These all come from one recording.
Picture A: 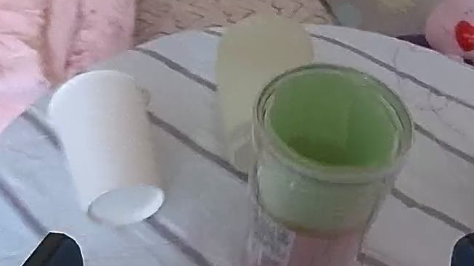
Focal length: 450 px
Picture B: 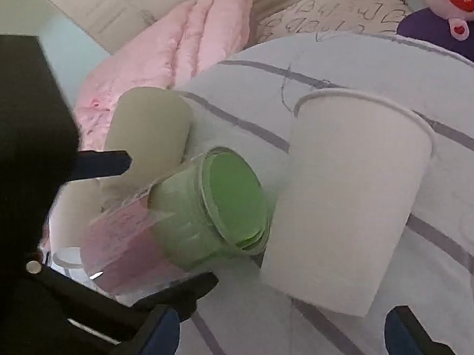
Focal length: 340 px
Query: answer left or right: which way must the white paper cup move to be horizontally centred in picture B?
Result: left
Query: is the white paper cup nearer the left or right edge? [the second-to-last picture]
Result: left
